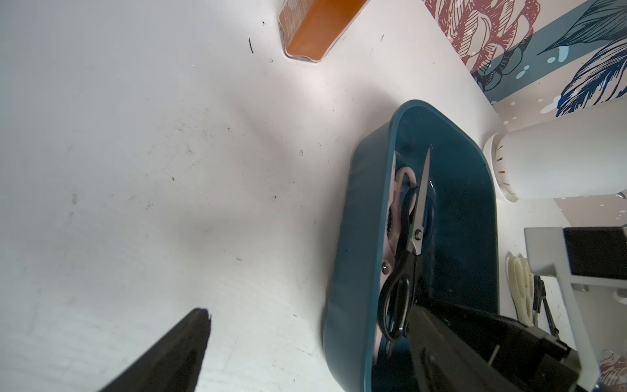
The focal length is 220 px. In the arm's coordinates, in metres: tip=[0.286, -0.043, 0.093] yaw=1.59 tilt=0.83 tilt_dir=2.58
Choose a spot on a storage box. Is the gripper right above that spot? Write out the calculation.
Storage box: pixel (359, 238)
Spot straight below the gripper: (253, 282)
Error right in the image ≈ 0.069 m
Error up in the image ≈ 0.031 m
Image right, in the arm's axes = (cos(yaw), sin(yaw)) = (cos(1.59), sin(1.59)) = (-0.019, 1.000)
Image up, in the arm's axes = (-sin(yaw), cos(yaw)) = (-1.000, -0.019)
Move = error right · image right + error up · image up = 0.069 · (-0.019, 1.000) + 0.031 · (-1.000, -0.019) = (-0.032, 0.068) m
Goal = tip + move = (0.286, -0.043) + (-0.032, 0.068) = (0.254, 0.025) m
Distance to move = √((-0.032)² + 0.068²) = 0.075 m
Lined up (within 0.02 m)? 0.075 ≥ 0.02, so no
